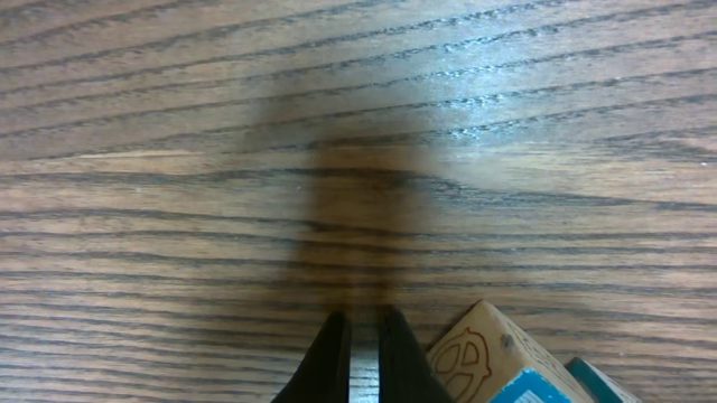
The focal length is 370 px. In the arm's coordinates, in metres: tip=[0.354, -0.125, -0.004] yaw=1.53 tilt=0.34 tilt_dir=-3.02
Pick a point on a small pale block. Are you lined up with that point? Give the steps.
Small pale block: pixel (494, 367)
Going straight down, the gripper lands at: (356, 326)
Gap right in the picture ≈ 0.031 m
Gap up in the picture ≈ -0.001 m
Picture right, in the arm's axes = (cos(yaw), sin(yaw)) = (cos(1.53), sin(1.53)) = (0.041, 0.999)
Picture up, in the arm's axes = (-sin(yaw), cos(yaw)) = (-0.999, 0.041)
Move = gap right · picture right + gap up · picture up = 0.031 · (0.041, 0.999) + (-0.001) · (-0.999, 0.041) = (0.002, 0.031) m
New position = tip + move = (0.354, -0.125) + (0.002, 0.031) = (0.356, -0.094) m
Distance to move = √(0.002² + 0.031²) = 0.031 m
Lined up (within 0.02 m)? 0.031 ≥ 0.02, so no
